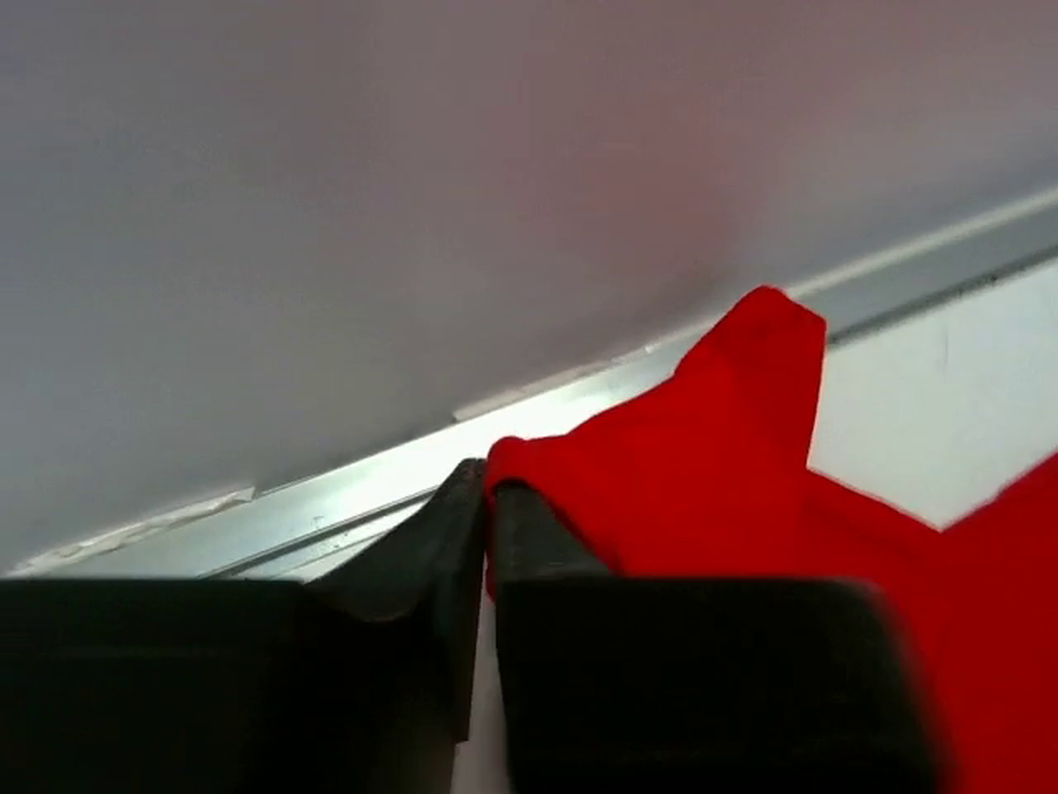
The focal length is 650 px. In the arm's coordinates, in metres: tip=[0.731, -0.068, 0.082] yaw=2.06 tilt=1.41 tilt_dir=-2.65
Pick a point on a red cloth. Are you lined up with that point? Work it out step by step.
Red cloth: at (688, 480)
Where the gripper would land if it went straight down: (495, 555)
Error right in the picture ≈ 0.056 m
Error up in the picture ≈ 0.016 m
Picture right, in the arm's axes = (cos(yaw), sin(yaw)) = (cos(2.06), sin(2.06)) = (-0.470, 0.883)
Picture up, in the arm's axes = (-sin(yaw), cos(yaw)) = (-0.883, -0.470)
Move = error right * picture right + error up * picture up = 0.056 * (-0.470, 0.883) + 0.016 * (-0.883, -0.470) = (-0.040, 0.042) m
Target = tip + move = (0.731, -0.068) + (-0.040, 0.042) = (0.691, -0.026) m
Distance to move = sqrt((-0.040)^2 + 0.042^2) = 0.058 m
Lined up (within 0.02 m)? 0.058 >= 0.02, so no
